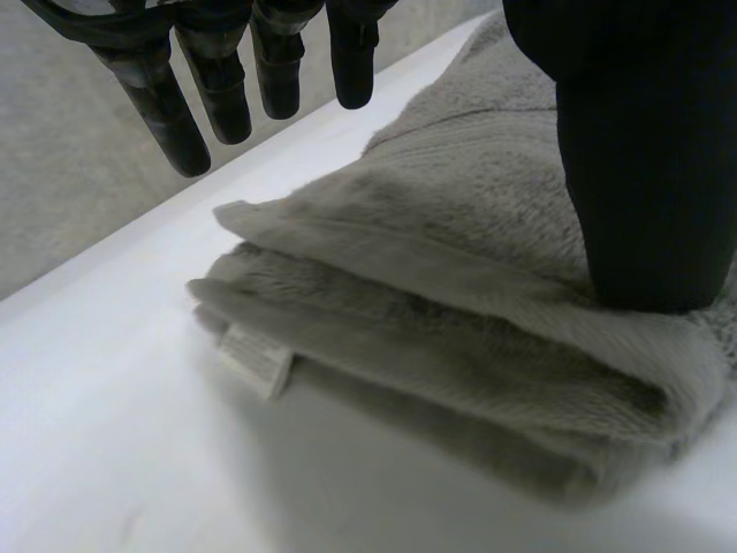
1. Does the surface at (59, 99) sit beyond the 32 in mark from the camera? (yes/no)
No
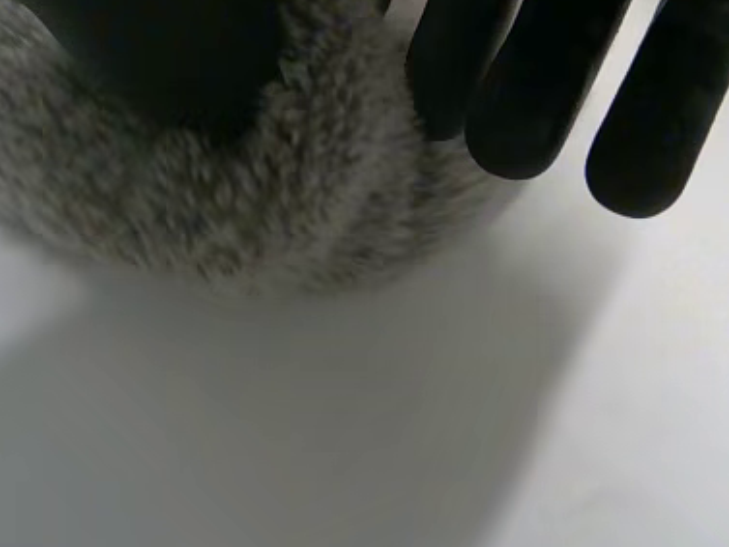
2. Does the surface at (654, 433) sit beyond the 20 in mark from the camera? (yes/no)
No
